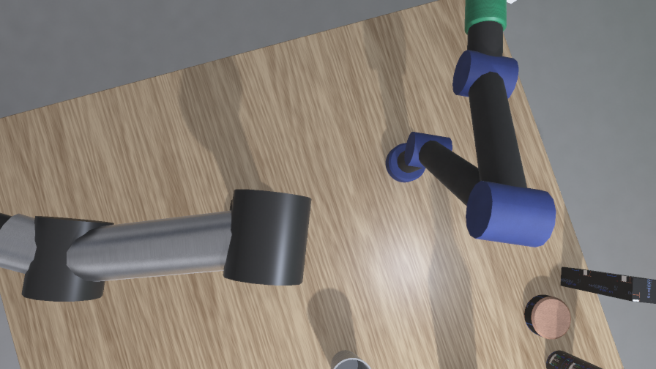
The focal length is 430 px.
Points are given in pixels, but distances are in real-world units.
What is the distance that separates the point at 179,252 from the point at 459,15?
0.806 meters

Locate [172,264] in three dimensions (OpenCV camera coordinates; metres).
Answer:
(-0.165, 0.085, 0.453)

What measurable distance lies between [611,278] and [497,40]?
19.76 inches

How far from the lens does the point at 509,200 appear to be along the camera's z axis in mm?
414

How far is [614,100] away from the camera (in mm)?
1732

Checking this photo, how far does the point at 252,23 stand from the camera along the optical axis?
5.298 ft

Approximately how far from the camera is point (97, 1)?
1.566 metres

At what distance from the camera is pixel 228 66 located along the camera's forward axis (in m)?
0.884

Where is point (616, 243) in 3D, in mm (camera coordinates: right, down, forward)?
(1130, 231, 1674)

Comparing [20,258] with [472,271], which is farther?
[472,271]

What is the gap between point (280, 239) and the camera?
41.8 centimetres

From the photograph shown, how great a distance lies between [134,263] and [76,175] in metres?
0.478

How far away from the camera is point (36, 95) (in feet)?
4.961

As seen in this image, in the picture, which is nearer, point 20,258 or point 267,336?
point 20,258

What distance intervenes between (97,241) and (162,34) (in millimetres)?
1312

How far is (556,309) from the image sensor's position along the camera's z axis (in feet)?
2.842

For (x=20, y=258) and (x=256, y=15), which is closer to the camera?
(x=20, y=258)
